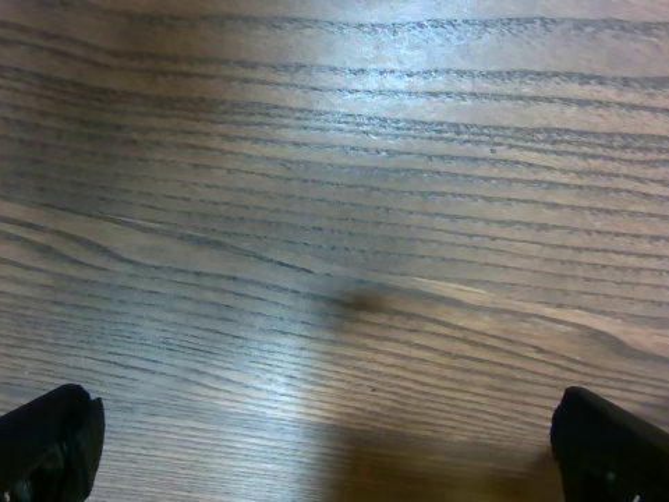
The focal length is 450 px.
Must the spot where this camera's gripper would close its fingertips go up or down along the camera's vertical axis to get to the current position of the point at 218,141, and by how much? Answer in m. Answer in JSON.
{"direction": "up", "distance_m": 0.068}

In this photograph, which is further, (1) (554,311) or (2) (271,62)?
(1) (554,311)

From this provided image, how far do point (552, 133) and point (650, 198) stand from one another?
4.8 cm

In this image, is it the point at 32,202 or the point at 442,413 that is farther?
the point at 442,413

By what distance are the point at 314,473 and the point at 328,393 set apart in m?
0.045

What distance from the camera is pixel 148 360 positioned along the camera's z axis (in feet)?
0.548

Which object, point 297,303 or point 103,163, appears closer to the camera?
point 103,163

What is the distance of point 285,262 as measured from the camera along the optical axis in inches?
6.23

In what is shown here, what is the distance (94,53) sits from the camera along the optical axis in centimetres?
12.4

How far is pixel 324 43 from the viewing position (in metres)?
0.132

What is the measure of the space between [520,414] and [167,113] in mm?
187

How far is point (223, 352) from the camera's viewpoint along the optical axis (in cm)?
17.0

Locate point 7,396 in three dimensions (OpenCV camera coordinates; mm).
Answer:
(-125, 56, 165)

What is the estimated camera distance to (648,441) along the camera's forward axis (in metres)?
0.071

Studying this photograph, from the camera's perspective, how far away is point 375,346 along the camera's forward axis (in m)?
0.177

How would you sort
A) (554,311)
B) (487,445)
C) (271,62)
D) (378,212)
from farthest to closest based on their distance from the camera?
(487,445) > (554,311) > (378,212) > (271,62)

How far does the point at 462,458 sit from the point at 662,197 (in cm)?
13.5

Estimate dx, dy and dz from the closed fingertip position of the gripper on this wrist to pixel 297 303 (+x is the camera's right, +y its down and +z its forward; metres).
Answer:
(-0.008, -0.015, 0.071)

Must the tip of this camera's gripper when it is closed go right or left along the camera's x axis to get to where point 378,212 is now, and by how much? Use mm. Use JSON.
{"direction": "right", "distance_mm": 21}

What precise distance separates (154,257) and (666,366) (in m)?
0.216

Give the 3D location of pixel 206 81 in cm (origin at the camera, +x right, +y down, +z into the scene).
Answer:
(-3.8, -5.0, 13.2)

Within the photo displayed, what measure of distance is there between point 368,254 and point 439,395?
7.4cm

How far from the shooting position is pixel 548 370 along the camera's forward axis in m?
0.194

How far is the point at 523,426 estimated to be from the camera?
8.08 inches

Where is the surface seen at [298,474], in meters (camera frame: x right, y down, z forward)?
(-0.016, 0.100, 0.201)

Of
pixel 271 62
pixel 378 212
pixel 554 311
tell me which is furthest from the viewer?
pixel 554 311

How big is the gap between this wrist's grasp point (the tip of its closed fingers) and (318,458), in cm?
11.8
